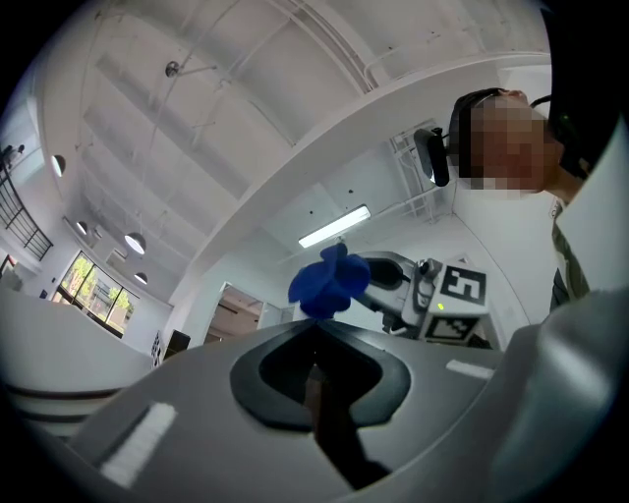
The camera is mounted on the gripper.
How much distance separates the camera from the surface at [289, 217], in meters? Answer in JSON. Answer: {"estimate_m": 3.01}
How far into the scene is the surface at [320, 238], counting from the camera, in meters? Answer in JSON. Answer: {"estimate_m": 2.27}
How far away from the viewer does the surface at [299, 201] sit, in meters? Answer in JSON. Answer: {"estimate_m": 2.71}
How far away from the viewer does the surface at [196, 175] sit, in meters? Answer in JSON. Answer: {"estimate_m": 2.10}
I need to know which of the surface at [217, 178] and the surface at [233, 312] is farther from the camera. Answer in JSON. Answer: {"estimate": "surface at [233, 312]"}
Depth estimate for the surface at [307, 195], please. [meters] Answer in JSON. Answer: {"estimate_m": 2.60}
